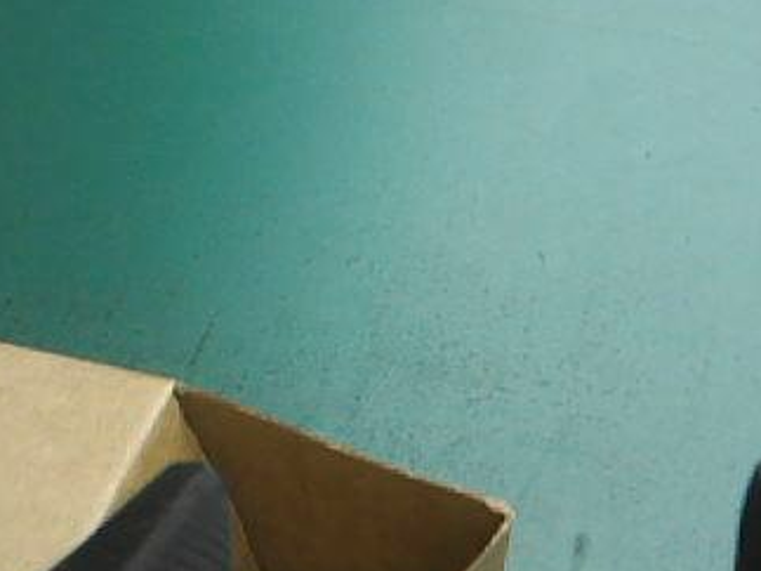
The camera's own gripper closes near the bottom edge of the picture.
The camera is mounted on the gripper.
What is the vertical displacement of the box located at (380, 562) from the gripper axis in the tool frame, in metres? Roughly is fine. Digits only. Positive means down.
+0.16
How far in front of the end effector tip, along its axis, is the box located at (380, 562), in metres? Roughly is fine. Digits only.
0.21
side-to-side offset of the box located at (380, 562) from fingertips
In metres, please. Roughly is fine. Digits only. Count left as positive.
+0.03
